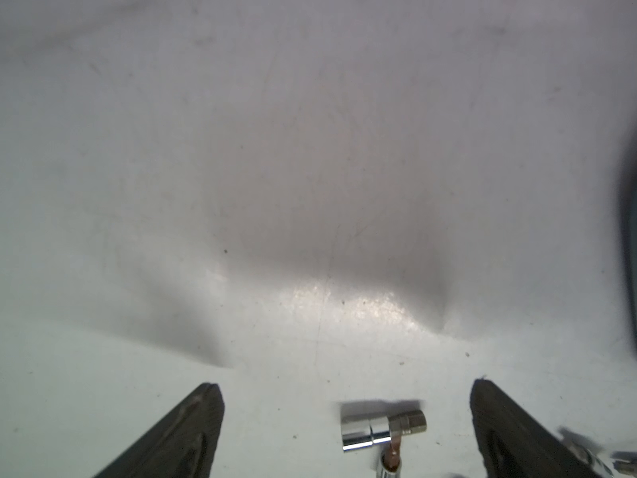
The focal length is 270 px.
Pick the nearer of the point at (432, 351) and the point at (433, 85). Reply in plain English.
Measured from the camera, the closer of the point at (432, 351) and the point at (433, 85) is the point at (433, 85).
As seen in the photo, which lies farther from the camera: the point at (588, 216) or the point at (565, 380)? Reply in plain English.
Between the point at (588, 216) and the point at (565, 380), the object deeper in the scene is the point at (565, 380).
What's the range from the camera to the point at (485, 328)? Reply in plain English.
The point at (485, 328) is at a depth of 4.1 inches.
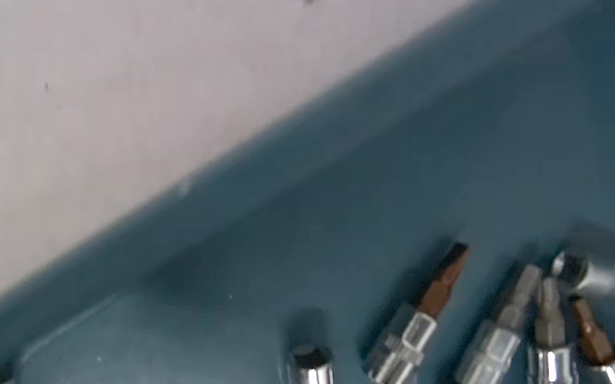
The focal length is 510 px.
What's the range from the camera to the point at (59, 223)? Reply in plain English.
The point at (59, 223) is at a depth of 4.2 inches.
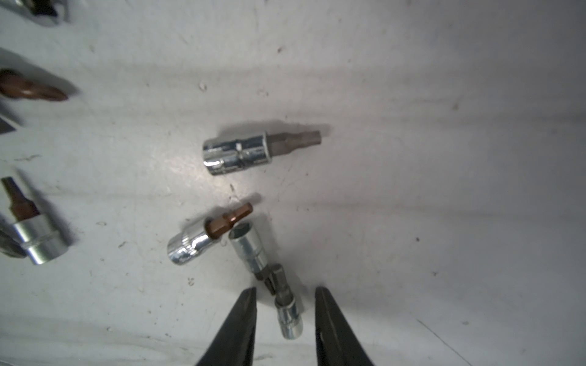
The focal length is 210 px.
What's the range from the camera to the point at (199, 310)? Reply in plain English.
The point at (199, 310) is at a depth of 4.2 inches.
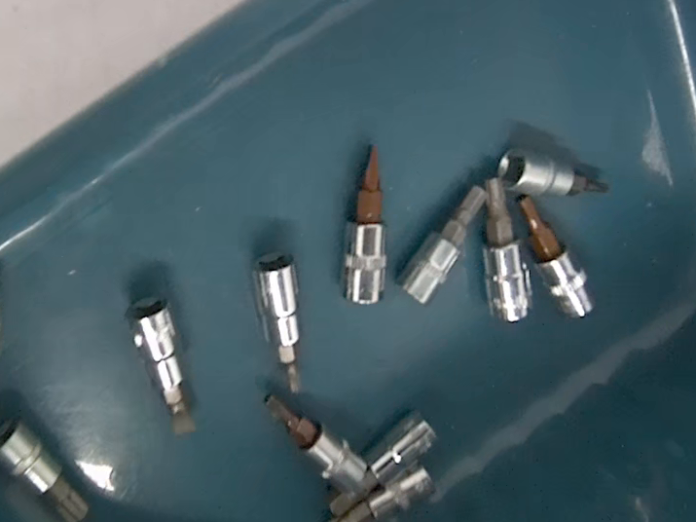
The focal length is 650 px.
What's the range from the camera to the point at (539, 124)? Reply in plain English.
The point at (539, 124) is at a depth of 7.6 inches.
